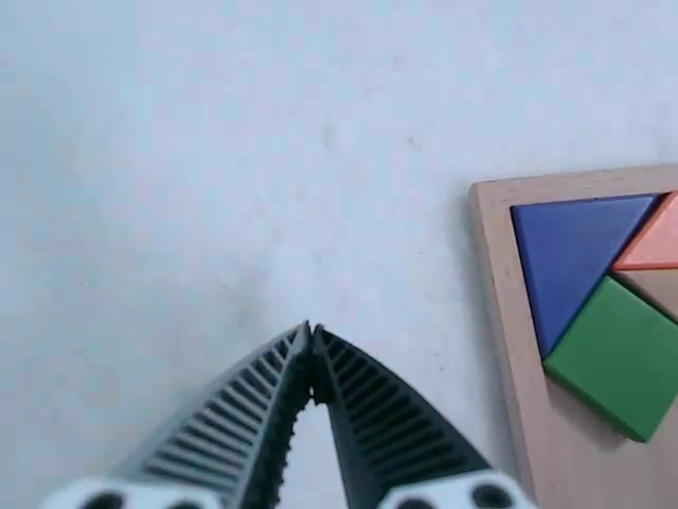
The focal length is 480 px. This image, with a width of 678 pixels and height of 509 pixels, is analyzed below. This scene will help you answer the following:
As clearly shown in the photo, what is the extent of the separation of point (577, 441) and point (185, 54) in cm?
17.0

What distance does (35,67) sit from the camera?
15.7 centimetres

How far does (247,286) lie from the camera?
150 millimetres

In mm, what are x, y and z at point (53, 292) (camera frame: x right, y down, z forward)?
(-84, 13, 148)

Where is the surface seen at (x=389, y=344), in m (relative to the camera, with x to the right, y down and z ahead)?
(0.019, 0.029, 0.147)

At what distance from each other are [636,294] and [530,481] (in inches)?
2.52

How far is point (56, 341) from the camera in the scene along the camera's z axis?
0.480 feet

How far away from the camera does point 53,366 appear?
0.477 ft

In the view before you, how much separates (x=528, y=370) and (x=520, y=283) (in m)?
0.03

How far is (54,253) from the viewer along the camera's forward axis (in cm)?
15.0

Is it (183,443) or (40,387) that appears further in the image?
(40,387)

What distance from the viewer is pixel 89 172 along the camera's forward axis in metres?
0.15

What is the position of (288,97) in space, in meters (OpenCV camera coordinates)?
(-0.013, -0.049, 0.157)

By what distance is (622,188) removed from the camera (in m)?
0.15

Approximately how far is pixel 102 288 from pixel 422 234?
0.10 metres

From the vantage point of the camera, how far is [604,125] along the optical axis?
157 millimetres

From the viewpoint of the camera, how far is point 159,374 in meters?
0.15

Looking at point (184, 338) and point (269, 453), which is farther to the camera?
point (184, 338)

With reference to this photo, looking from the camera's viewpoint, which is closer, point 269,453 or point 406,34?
point 269,453

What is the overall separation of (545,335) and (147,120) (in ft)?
0.46

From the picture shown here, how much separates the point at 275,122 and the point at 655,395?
14.0 centimetres
